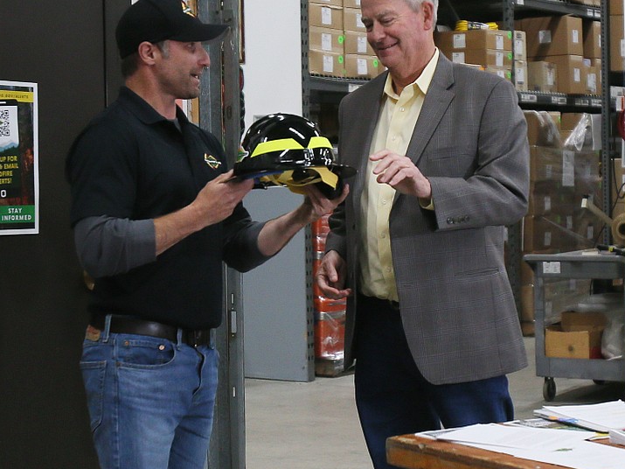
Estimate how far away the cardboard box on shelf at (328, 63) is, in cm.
700.8
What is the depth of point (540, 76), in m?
8.82
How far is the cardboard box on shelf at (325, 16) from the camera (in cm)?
695.3
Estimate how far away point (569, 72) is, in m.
8.91
